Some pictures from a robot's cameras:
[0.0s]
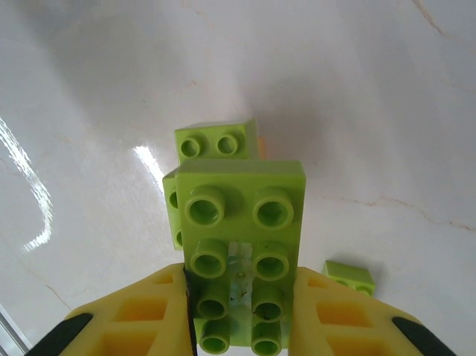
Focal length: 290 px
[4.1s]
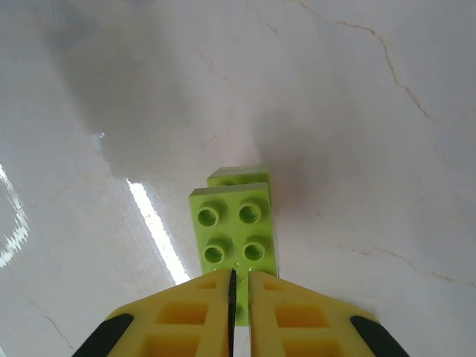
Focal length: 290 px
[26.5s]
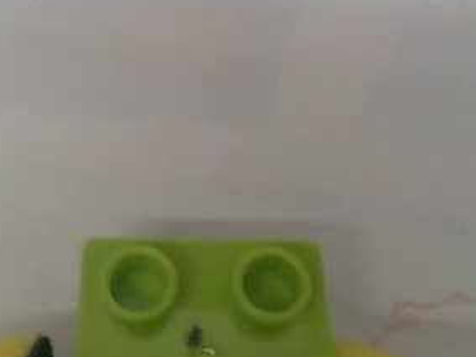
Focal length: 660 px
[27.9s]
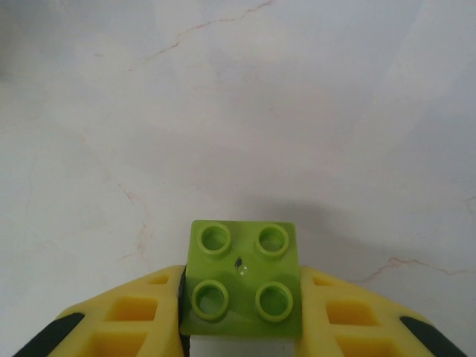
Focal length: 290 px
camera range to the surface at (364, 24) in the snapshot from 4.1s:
19 cm
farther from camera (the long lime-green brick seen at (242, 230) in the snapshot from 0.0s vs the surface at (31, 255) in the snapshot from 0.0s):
The surface at (31, 255) in the snapshot from 0.0s
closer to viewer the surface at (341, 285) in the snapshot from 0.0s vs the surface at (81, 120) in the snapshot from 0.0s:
The surface at (341, 285) in the snapshot from 0.0s
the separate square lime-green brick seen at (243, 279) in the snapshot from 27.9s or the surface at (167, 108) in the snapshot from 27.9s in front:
The separate square lime-green brick seen at (243, 279) in the snapshot from 27.9s
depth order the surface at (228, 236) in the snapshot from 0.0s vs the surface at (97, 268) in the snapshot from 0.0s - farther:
The surface at (97, 268) in the snapshot from 0.0s
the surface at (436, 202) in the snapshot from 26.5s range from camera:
11 cm
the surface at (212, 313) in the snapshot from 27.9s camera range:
6 cm
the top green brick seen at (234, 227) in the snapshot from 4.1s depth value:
12 cm
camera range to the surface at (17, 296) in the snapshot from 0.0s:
28 cm
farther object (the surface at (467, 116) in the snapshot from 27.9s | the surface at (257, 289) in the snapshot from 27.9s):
The surface at (467, 116) in the snapshot from 27.9s
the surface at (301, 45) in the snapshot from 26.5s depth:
13 cm
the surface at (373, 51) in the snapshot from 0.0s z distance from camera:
17 cm
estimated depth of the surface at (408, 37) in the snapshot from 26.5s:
13 cm
